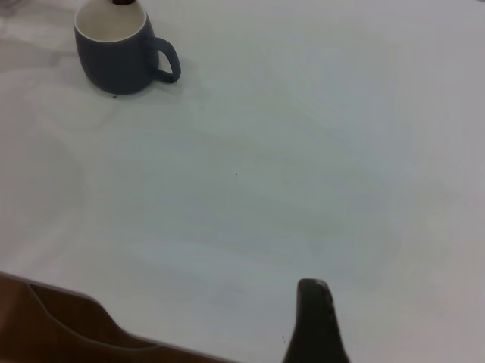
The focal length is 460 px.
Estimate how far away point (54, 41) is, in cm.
61.3
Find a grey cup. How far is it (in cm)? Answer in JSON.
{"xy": [118, 49], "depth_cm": 50.8}
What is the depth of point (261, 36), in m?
0.633
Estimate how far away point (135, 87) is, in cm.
56.6
